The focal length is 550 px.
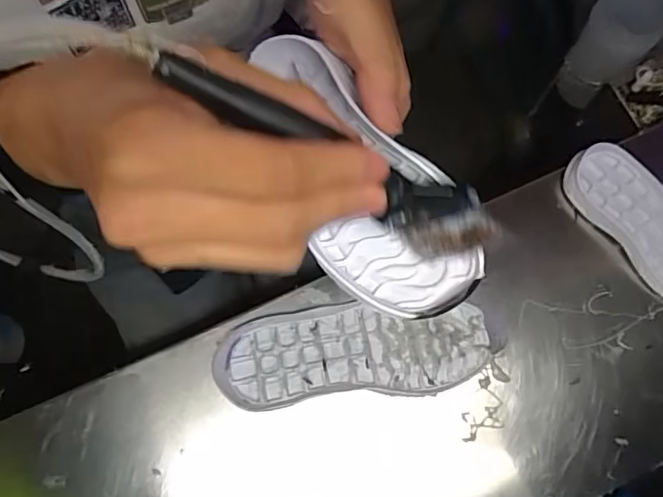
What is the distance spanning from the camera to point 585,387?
1.457 feet

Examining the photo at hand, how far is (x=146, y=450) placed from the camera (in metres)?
0.427

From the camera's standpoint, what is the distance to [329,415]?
44.4 centimetres

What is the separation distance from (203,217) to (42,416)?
349 millimetres

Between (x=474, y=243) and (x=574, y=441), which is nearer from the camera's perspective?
(x=474, y=243)

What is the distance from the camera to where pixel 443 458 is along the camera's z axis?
426 millimetres

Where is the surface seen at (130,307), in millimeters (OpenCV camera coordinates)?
(-221, 65, 607)

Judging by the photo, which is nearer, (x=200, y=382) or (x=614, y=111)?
(x=200, y=382)

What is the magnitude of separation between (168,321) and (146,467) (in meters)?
0.201

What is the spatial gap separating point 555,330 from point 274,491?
0.259m

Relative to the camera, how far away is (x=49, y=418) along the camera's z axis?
0.435 metres

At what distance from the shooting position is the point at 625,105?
1.845 feet

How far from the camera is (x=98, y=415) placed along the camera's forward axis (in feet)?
1.429

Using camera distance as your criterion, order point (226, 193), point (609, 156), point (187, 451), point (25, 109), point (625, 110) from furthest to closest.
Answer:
1. point (625, 110)
2. point (609, 156)
3. point (187, 451)
4. point (25, 109)
5. point (226, 193)

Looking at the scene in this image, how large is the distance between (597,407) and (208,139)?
15.71 inches

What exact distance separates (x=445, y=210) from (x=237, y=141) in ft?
0.313

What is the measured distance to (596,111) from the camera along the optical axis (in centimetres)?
60.1

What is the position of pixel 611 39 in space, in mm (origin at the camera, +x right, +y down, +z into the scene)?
(281, -211, 555)

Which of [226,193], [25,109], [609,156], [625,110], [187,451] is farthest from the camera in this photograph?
[625,110]

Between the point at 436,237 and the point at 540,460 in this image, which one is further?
the point at 540,460

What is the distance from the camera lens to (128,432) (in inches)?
16.98

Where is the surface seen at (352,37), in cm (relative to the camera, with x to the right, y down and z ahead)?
(0.9, -9.4, 24.7)

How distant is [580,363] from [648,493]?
0.138 m
